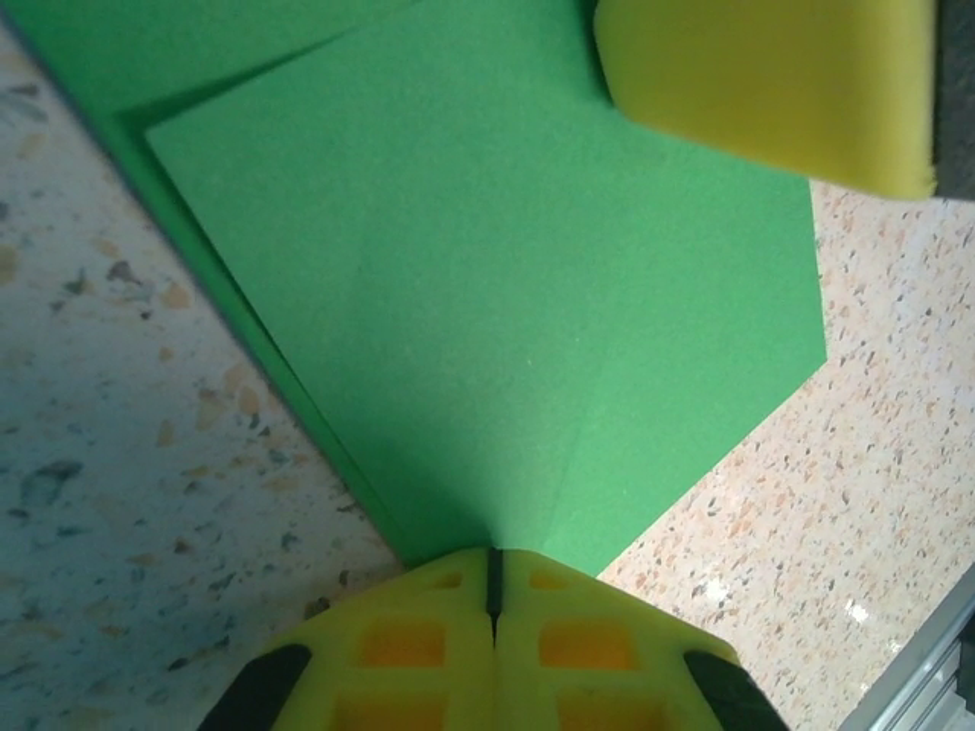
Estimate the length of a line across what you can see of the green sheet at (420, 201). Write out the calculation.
True size: about 5.6 cm
Opposite edges: (238, 333), (598, 74)
Size in the image = sqrt((598 - 238)^2 + (333 - 74)^2) = 443 px
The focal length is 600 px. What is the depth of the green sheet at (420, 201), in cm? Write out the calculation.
Distance = focal length * true size / size in the image = 600 * 5.6 / 443 = 7.6 cm
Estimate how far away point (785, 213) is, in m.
0.108
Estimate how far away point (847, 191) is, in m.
0.117
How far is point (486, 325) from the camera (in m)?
0.080
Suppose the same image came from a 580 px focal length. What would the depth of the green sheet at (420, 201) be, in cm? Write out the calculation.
Distance = focal length * true size / size in the image = 580 * 5.6 / 443 = 7.3 cm
